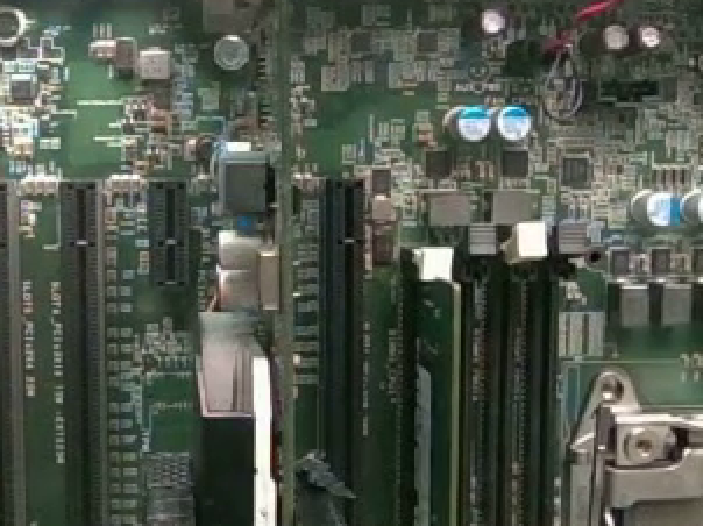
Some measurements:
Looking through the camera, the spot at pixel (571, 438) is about 9.4 in away.
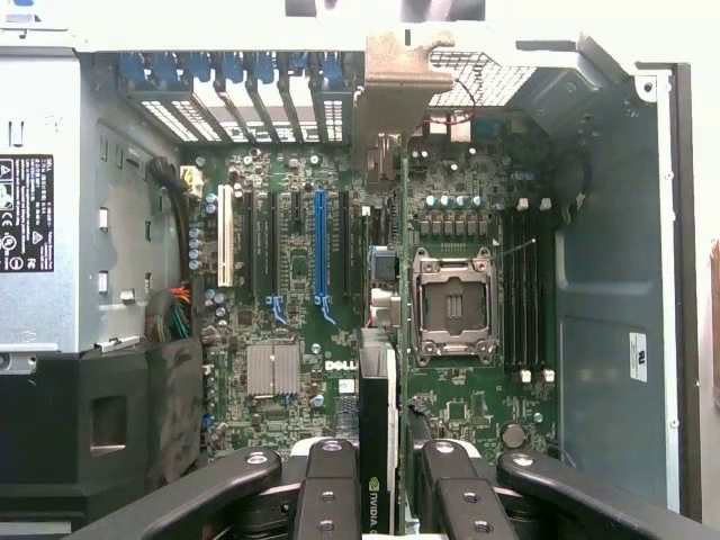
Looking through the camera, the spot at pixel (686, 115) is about 9.7 in away.
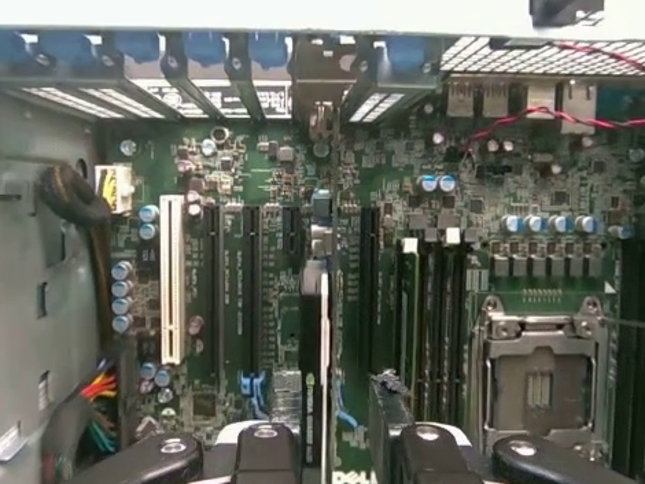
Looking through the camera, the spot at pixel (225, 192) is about 11.1 in away.
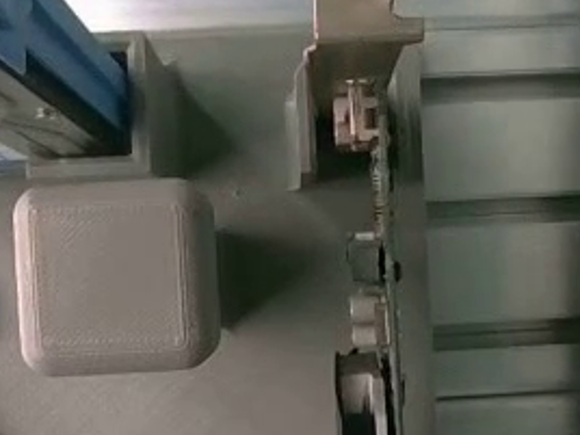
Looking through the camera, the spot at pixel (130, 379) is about 10.5 in away.
